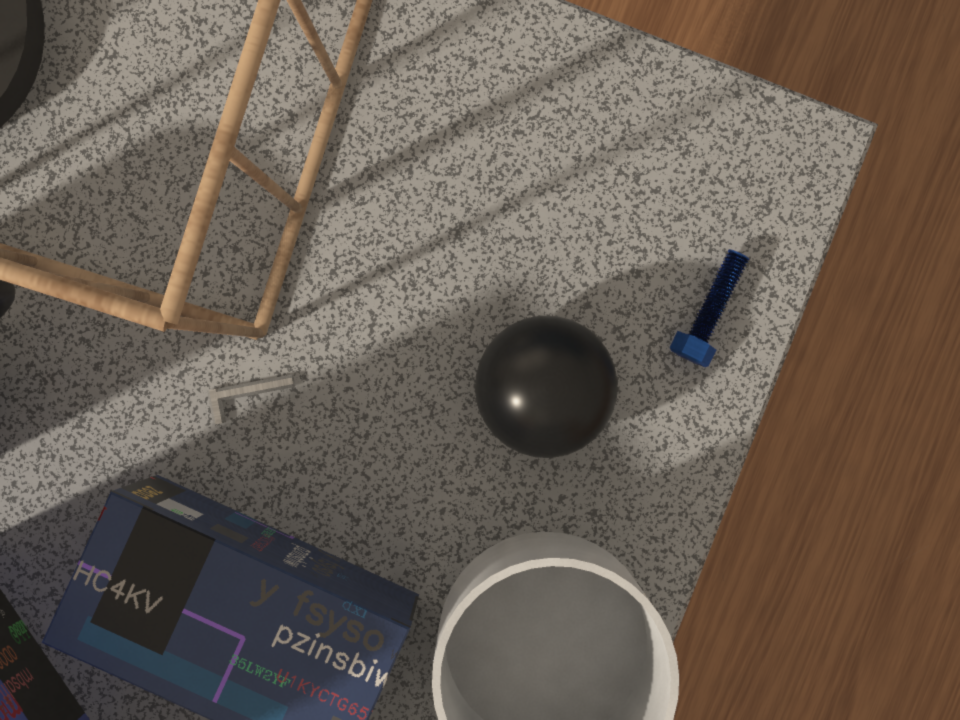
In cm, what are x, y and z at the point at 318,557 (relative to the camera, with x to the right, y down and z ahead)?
(-6.5, 7.9, 59.1)

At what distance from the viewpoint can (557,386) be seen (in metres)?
0.556

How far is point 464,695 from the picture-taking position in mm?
609

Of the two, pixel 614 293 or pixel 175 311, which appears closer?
pixel 175 311

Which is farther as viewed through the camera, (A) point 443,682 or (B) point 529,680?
(B) point 529,680

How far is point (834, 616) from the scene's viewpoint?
147.0 centimetres

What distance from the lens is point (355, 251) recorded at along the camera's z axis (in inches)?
24.12

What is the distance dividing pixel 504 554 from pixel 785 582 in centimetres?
96.0

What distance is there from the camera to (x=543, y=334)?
56.5cm

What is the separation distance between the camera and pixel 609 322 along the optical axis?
2.010ft

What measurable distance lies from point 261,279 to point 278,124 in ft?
0.214

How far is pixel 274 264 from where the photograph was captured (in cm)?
60.6

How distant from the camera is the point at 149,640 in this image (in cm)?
53.3

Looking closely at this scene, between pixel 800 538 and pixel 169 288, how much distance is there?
1138 mm

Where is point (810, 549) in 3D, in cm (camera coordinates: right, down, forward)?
(33.1, 19.0, 147.0)

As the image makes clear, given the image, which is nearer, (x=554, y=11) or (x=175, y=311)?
(x=175, y=311)

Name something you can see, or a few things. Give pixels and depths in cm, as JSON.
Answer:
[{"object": "ball", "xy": [546, 386], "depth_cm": 55.6}, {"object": "box", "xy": [228, 611], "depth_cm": 53.3}]

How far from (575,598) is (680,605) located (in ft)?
0.146
